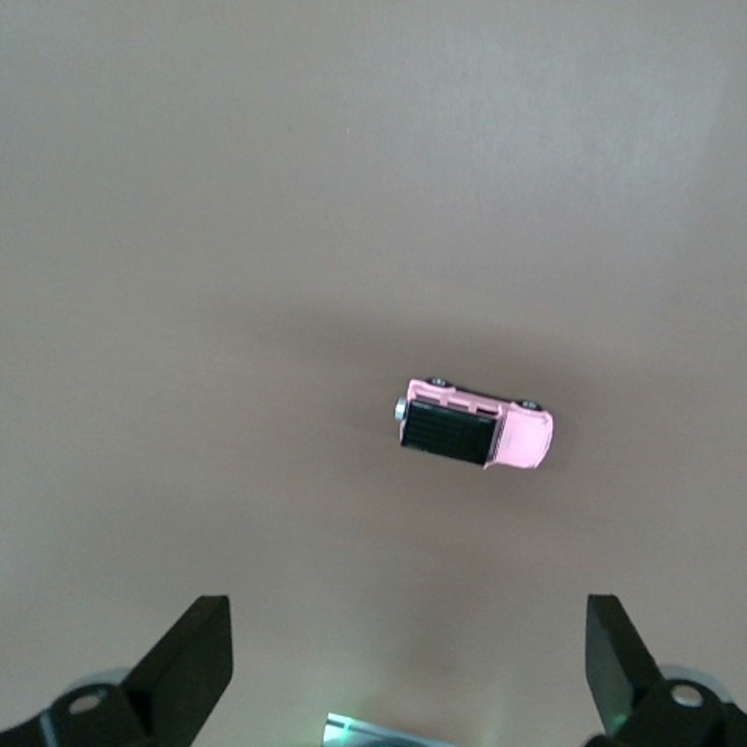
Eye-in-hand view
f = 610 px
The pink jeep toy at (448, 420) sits 47.8 cm from the camera.
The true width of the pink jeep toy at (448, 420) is 5.7 cm.
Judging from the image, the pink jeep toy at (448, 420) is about 13.0 cm long.
